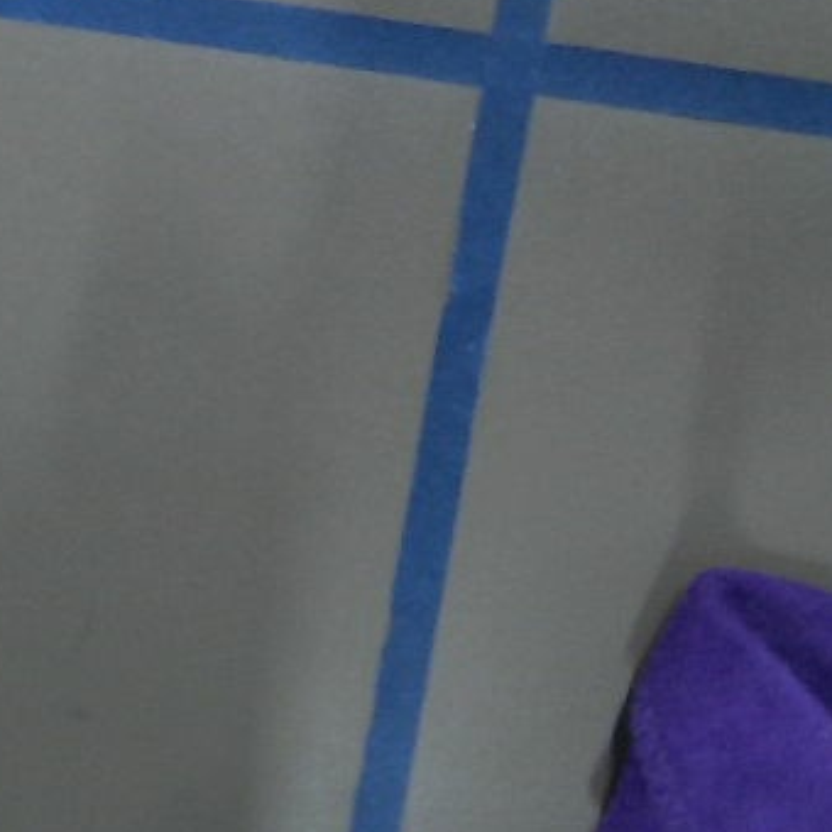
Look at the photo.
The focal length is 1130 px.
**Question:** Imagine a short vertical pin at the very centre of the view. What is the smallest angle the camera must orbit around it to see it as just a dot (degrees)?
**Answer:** 7 deg

